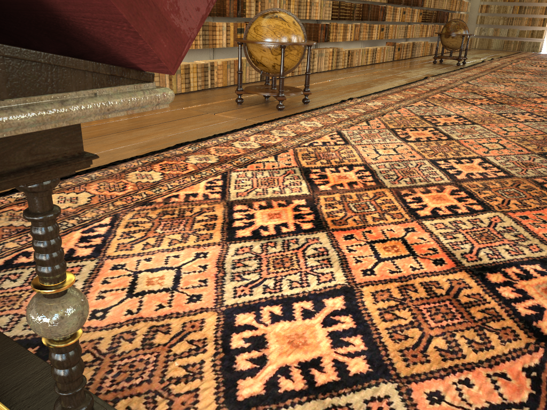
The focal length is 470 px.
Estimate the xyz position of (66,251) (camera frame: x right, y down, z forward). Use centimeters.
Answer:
(-122, 22, 278)

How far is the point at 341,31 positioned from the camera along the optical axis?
13.5 meters

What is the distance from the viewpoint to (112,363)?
1.92m

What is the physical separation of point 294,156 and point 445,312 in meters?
2.79

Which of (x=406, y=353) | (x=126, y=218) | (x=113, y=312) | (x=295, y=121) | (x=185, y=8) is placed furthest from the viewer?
(x=295, y=121)

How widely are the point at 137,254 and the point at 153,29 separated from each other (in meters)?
2.00

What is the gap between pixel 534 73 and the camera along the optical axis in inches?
546

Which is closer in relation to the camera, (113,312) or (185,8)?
(185,8)

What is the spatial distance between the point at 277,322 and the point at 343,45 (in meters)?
14.2

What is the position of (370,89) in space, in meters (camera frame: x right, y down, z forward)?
(2.00, -2.58, 9.75)

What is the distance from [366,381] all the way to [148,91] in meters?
1.41

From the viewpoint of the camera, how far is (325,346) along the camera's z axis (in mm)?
2077

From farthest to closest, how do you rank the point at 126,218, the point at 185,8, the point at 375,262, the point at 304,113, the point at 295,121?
the point at 304,113 > the point at 295,121 > the point at 126,218 > the point at 375,262 > the point at 185,8

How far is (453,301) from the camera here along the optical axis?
2449mm

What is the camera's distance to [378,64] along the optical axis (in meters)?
15.1

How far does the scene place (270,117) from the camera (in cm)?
675

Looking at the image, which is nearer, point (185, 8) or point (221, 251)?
point (185, 8)

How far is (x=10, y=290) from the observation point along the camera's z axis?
2.39 metres

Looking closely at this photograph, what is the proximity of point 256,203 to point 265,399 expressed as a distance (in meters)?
1.98

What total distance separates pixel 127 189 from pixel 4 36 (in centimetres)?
258

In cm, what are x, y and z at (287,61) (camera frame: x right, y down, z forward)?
(21, -231, 716)

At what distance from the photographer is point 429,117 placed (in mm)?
7036
